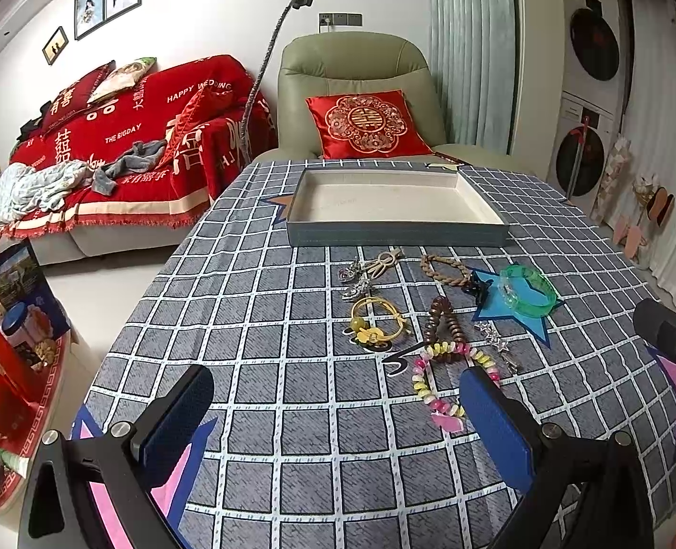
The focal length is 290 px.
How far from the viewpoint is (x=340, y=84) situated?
1.13 metres

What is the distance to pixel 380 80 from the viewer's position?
1.15m

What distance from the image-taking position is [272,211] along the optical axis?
0.45 meters

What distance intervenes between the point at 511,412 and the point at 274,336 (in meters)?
0.22

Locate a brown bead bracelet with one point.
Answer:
(443,323)

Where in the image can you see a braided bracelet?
(443, 268)

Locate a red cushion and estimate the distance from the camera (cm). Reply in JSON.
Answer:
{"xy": [367, 124], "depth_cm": 100.2}

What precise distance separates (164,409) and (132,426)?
0.49 inches

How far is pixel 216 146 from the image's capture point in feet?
2.97

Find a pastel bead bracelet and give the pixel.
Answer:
(446,377)

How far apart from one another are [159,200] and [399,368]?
1.14 meters

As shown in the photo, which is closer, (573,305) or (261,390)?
(261,390)

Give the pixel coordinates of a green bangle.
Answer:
[527,290]

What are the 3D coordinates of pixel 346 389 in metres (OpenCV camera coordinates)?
(0.006, 0.087, 0.212)

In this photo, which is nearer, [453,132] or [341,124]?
[341,124]

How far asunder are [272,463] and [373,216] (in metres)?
0.34

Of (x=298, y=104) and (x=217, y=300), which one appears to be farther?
(x=298, y=104)

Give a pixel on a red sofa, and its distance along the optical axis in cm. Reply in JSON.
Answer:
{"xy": [108, 148], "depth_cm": 130.0}

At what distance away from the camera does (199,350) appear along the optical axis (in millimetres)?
243

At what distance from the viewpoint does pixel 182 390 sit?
0.08 m

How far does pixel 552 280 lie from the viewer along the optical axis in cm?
30.4

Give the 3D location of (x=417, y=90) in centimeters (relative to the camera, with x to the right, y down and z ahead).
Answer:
(37.7, -87.2, 115.1)

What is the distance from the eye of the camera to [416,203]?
0.45 meters
